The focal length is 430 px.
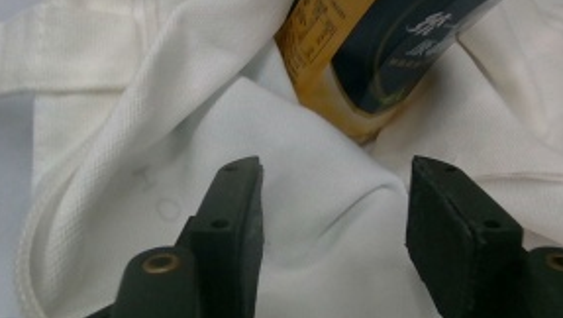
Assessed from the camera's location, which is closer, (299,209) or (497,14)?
(299,209)

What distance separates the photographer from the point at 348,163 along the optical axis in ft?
0.435

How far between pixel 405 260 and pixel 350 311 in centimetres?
2.0

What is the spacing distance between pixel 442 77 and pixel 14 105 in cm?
15.9

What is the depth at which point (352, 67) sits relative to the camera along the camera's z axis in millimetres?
138

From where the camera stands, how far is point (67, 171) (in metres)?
0.113

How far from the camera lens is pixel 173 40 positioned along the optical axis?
12.3 cm

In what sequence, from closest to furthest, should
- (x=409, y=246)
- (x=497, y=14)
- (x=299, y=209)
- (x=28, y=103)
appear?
1. (x=409, y=246)
2. (x=299, y=209)
3. (x=28, y=103)
4. (x=497, y=14)

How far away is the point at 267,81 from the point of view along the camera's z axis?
0.498 feet

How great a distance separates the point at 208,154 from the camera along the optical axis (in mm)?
136

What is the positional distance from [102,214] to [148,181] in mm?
17

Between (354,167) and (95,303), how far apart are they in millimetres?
80

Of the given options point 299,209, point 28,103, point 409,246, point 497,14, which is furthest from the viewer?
point 497,14

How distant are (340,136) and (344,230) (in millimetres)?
31

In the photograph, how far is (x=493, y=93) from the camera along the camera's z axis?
158 millimetres

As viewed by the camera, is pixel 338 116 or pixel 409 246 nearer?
pixel 409 246

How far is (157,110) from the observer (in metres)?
0.119

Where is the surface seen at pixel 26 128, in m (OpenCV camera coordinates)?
(-0.091, -0.011, 0.155)

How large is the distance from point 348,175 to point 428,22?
0.162 ft

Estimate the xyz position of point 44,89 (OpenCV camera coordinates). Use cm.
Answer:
(-6.3, -1.9, 11.5)

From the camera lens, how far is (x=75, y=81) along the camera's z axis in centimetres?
11.7

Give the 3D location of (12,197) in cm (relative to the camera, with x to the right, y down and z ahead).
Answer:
(-9.0, 1.3, 14.5)

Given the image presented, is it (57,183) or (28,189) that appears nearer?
(57,183)
